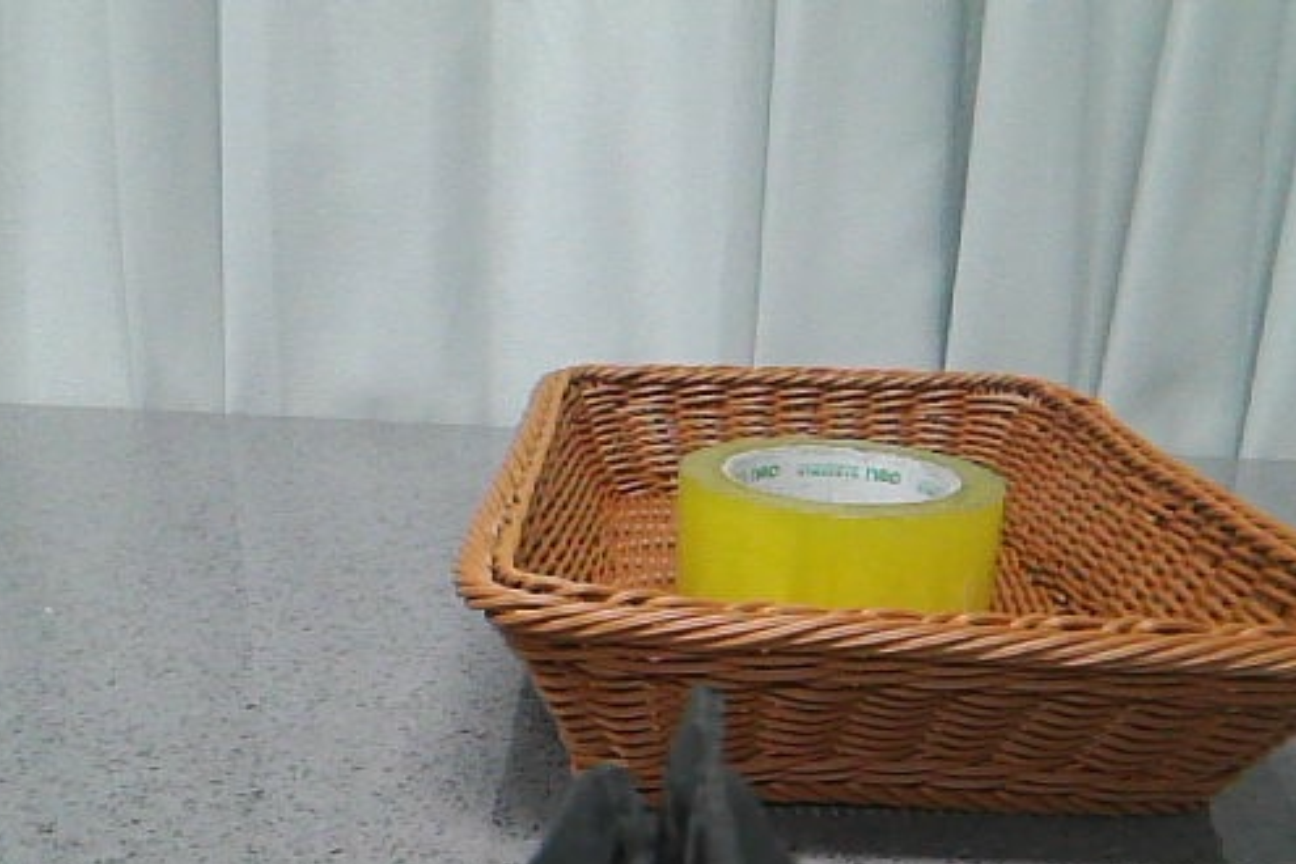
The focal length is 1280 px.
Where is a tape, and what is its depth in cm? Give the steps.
Location: (807, 522)
Edge pixels: (679, 515), (998, 531)
Size in pixels = √((998 − 679)² + (531 − 515)²) = 319 px
Physical size ≈ 10.4 cm
Distance = focal length × physical size ÷ size in pixels = 1280 × 10.4 ÷ 319 = 41.7 cm
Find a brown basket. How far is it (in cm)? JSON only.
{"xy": [1169, 634], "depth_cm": 30.1}
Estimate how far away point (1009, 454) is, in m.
0.59
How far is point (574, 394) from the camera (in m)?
0.59
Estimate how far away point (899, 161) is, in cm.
74.1
